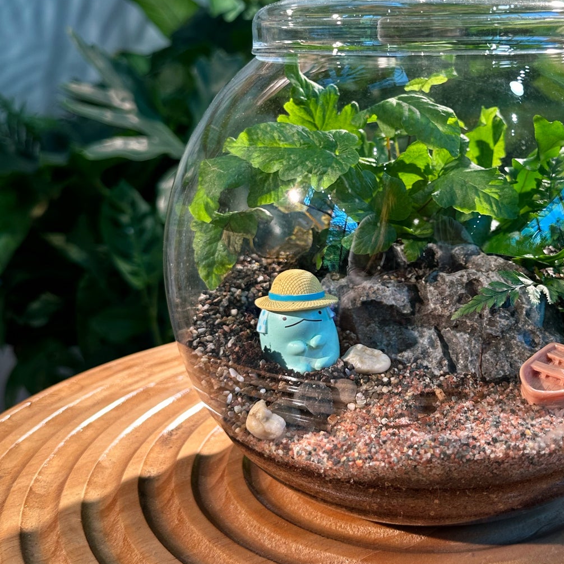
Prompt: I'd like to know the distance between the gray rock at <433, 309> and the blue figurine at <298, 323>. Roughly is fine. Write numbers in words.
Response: two inches

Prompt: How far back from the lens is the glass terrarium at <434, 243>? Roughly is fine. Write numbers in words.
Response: eighteen inches

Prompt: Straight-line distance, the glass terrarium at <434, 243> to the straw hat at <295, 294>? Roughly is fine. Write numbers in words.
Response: two inches

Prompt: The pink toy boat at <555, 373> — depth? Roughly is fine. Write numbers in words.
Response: eighteen inches

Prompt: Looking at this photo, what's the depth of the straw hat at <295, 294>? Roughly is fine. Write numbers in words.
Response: seventeen inches

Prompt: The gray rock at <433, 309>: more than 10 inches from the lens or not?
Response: yes

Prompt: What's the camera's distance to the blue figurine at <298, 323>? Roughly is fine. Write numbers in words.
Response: seventeen inches

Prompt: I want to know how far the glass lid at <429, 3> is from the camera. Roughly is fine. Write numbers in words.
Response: eighteen inches

